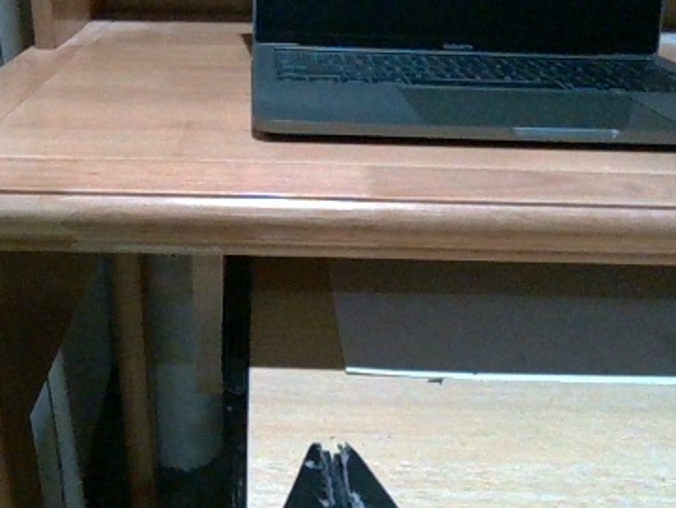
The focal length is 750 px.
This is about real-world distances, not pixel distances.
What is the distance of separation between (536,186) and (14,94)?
304 mm

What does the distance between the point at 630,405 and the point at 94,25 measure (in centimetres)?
56.2

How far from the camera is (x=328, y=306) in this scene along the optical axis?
0.392 meters

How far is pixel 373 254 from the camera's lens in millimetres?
320

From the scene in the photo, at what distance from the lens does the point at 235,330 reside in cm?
35.1

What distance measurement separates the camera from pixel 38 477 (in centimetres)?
41.5

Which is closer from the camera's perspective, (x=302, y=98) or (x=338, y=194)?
(x=338, y=194)

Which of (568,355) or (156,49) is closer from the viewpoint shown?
(568,355)

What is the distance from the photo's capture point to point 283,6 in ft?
1.885

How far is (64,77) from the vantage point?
0.482 metres

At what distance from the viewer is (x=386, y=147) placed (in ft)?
1.245

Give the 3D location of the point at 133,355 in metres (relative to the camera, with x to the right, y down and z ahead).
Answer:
(-0.253, 0.125, 0.900)

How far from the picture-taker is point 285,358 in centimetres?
34.5

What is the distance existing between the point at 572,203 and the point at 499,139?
9.1 centimetres

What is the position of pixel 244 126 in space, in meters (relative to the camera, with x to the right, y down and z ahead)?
(-0.050, -0.067, 0.402)

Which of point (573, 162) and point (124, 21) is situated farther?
point (124, 21)

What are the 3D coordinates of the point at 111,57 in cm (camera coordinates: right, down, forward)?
(-16.9, -14.6, 55.5)

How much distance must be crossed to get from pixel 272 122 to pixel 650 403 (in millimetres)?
218

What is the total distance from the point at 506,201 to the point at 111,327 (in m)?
0.689

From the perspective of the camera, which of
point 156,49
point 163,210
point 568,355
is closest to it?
point 163,210

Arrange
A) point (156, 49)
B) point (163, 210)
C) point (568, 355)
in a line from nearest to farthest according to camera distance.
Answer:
point (163, 210), point (568, 355), point (156, 49)

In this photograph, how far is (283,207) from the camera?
1.002 ft

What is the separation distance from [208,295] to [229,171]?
2.19 inches
